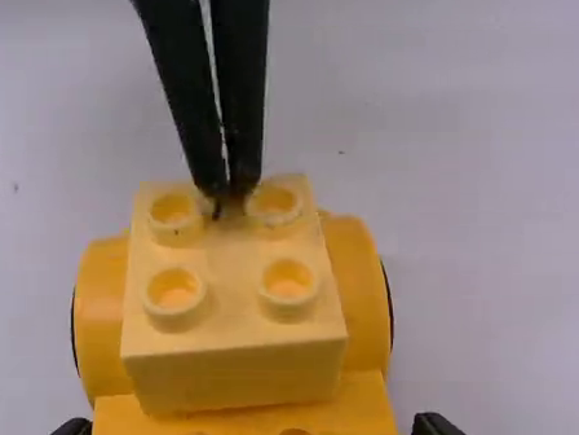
What is the depth separation between pixel 164,343 and pixel 54,203, the farther of the two? 2.9 inches
I need the actual distance from pixel 248,299 to pixel 396,319, not the on-screen one. 2.2 inches
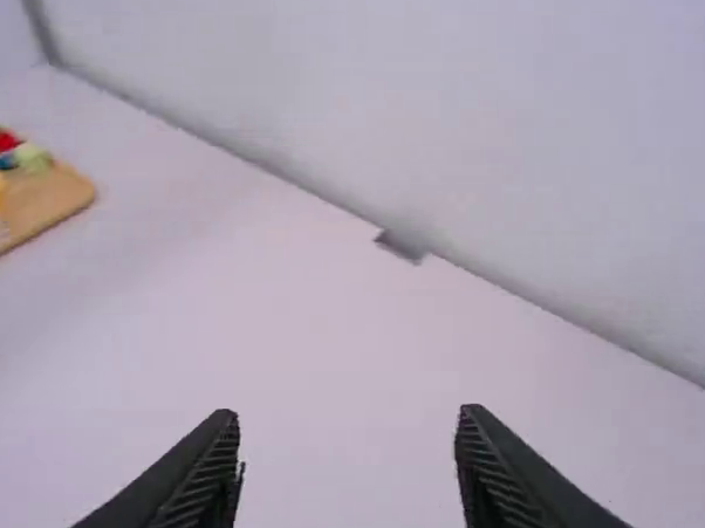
What is the depth separation between pixel 365,468 and pixel 148,164, the farther of the two? 10.1 inches
I need the actual distance from pixel 320,392 to pixel 220,438, not the on-screen one. 13.9 inches
